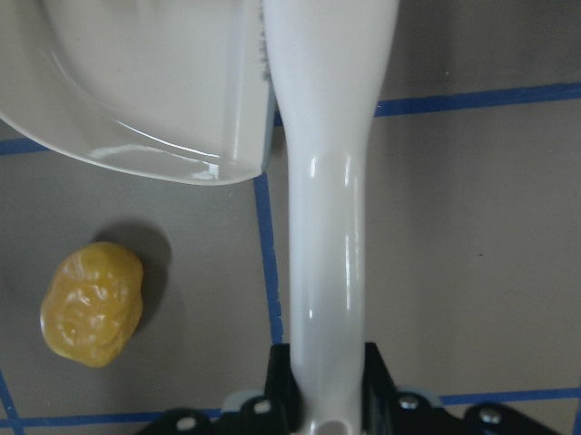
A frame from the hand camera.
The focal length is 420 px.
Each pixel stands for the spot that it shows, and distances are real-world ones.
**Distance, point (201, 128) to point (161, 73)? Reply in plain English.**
Looks like 4.1 cm.

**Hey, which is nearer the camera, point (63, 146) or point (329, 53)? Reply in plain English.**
Looks like point (329, 53).

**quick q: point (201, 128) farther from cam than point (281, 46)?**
Yes

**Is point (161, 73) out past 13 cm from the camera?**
Yes

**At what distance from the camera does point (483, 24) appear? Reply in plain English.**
Looks like 25.4 cm.

